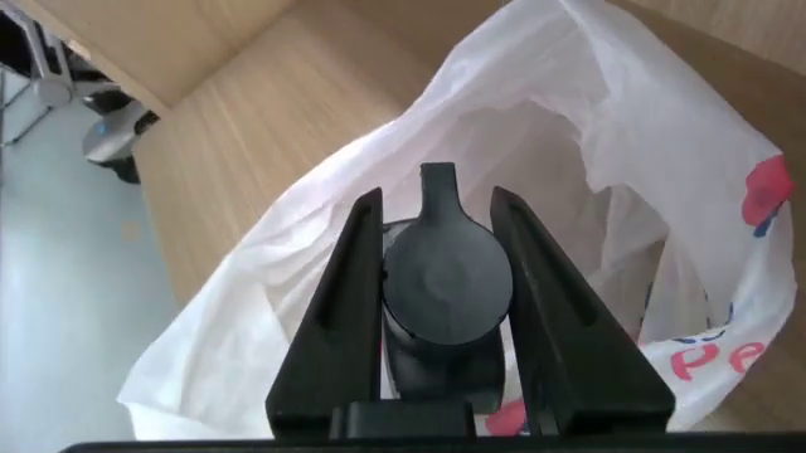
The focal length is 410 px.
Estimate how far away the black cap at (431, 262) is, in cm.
9.5
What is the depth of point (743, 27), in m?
0.263
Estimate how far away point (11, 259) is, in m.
1.821
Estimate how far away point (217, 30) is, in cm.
49.8
